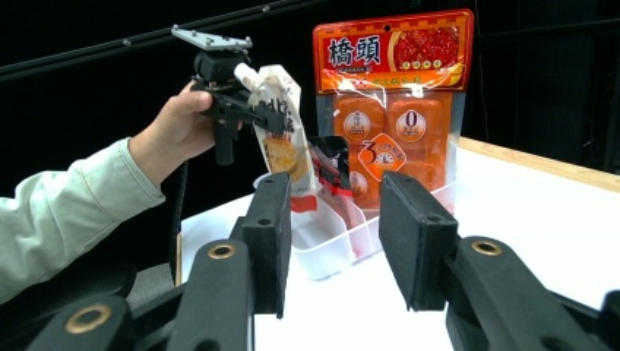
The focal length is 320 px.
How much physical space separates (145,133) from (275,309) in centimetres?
40.0

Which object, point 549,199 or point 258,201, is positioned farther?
point 549,199

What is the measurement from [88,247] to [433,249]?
49.3 centimetres

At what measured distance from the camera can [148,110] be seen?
3.127 feet

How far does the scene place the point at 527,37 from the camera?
3.537 feet

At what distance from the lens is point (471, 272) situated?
2.45 inches

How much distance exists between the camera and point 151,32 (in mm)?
910

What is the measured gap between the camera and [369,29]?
15.12 inches

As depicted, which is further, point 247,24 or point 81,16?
point 247,24

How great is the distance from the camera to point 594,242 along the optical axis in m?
0.312

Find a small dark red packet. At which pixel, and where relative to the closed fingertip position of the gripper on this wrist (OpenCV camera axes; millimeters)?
(332, 171), offset (16, -11, 236)

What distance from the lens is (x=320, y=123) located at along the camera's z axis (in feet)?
1.430

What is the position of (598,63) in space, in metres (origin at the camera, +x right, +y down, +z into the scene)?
(1.107, -0.428, 1.210)

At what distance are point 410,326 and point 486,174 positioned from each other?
0.968 feet

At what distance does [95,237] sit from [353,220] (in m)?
0.348

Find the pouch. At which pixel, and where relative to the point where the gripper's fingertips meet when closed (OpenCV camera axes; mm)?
(282,152), offset (-38, -31, 235)

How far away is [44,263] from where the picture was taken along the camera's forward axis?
0.406 meters

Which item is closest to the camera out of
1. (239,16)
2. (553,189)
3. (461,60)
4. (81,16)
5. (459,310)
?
(459,310)

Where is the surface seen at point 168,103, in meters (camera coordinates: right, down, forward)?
(-0.169, -0.087, 0.380)
